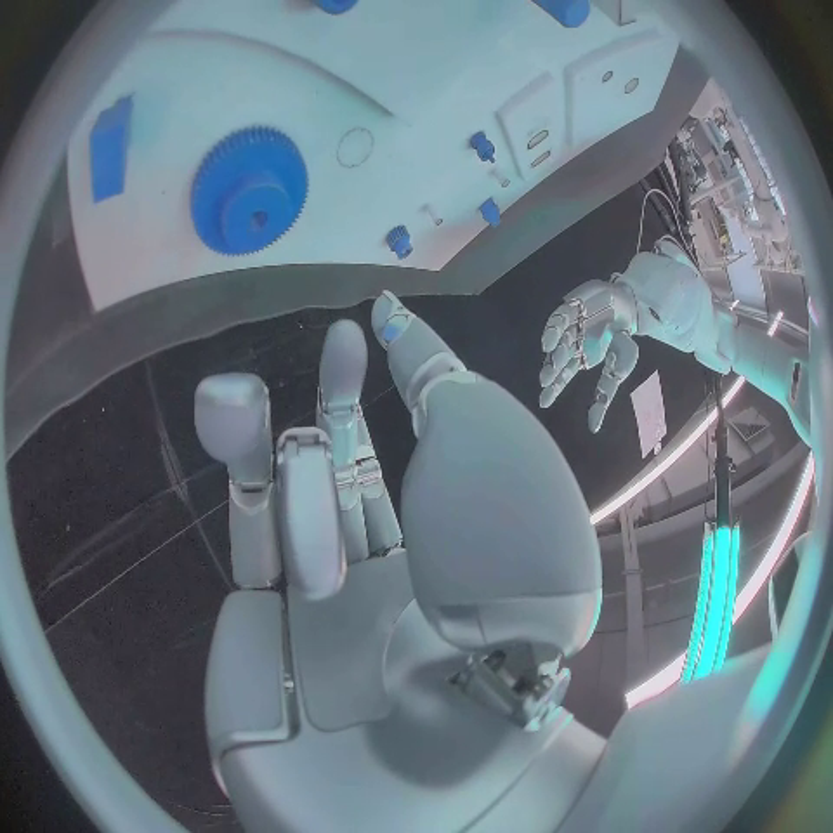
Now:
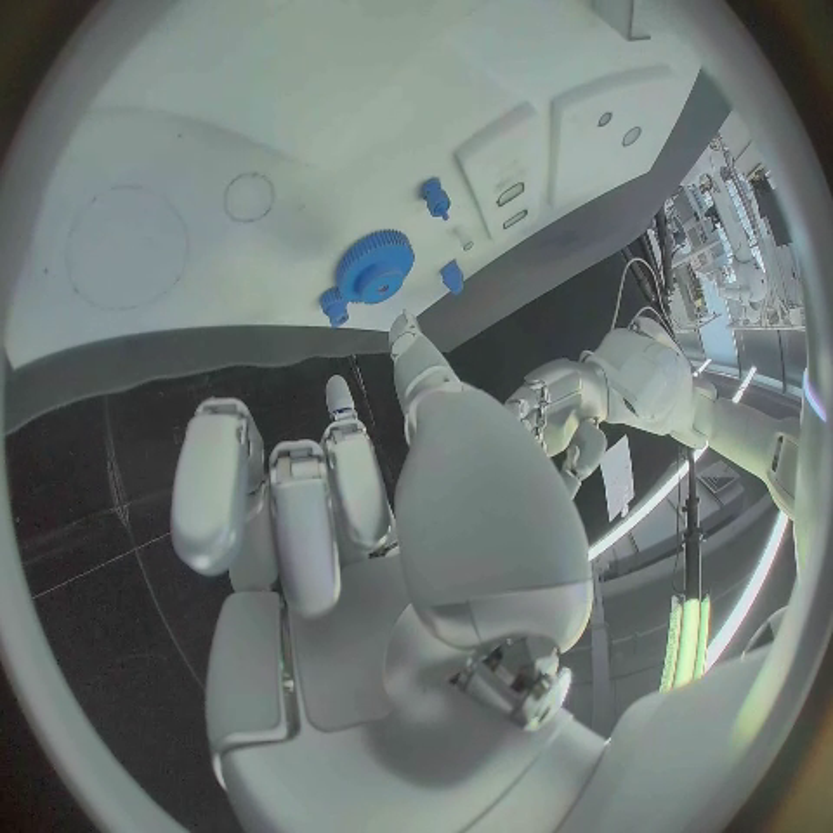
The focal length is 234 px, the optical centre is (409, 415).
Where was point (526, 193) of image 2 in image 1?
[550, 137]
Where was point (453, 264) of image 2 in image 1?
[490, 201]
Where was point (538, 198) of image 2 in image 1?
[559, 140]
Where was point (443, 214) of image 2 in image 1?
[490, 158]
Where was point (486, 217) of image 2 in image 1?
[518, 159]
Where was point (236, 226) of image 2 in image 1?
[342, 170]
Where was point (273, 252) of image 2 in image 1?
[363, 193]
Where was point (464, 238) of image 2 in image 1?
[501, 177]
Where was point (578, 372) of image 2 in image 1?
[610, 289]
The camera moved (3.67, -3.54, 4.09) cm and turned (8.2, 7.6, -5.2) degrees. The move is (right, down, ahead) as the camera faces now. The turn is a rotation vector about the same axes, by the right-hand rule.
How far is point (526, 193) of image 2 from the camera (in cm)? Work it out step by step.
Match in image 1: (550, 137)
Lens distortion: too large to triangulate
Depth: about 13.9 cm
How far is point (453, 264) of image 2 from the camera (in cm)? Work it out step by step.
Match in image 1: (490, 201)
Lens distortion: too large to triangulate
Depth: about 21.7 cm
